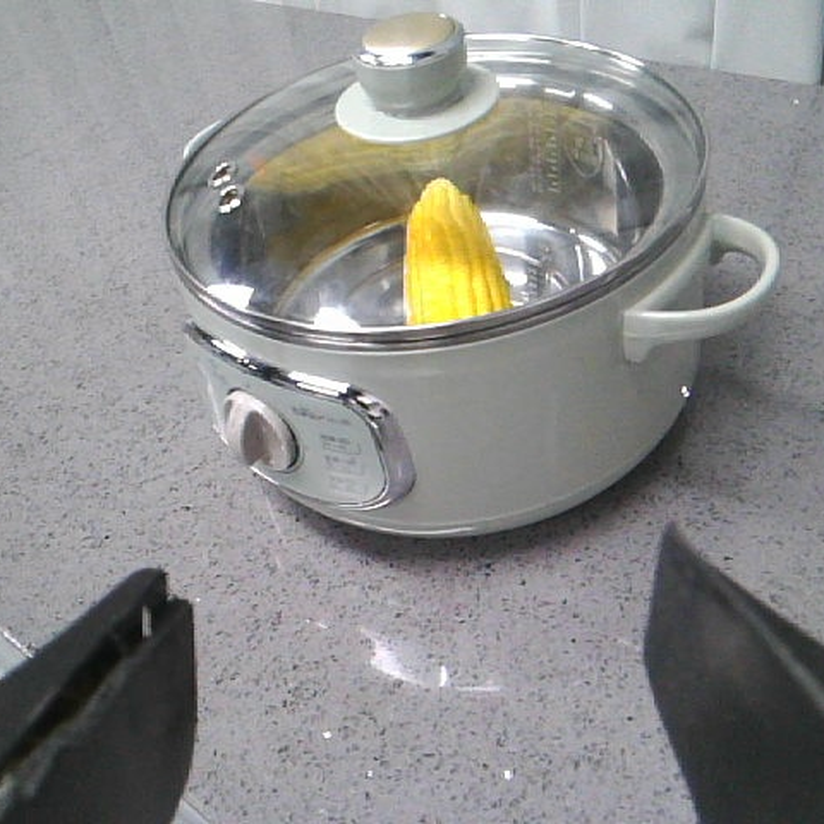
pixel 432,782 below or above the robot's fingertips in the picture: Below.
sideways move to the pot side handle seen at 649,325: Right: 88mm.
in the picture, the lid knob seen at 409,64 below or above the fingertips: Above.
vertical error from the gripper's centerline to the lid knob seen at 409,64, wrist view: Up: 74mm.
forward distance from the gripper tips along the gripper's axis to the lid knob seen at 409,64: 254mm.
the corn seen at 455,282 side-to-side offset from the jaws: Right: 22mm.
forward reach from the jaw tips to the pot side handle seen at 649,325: 202mm.
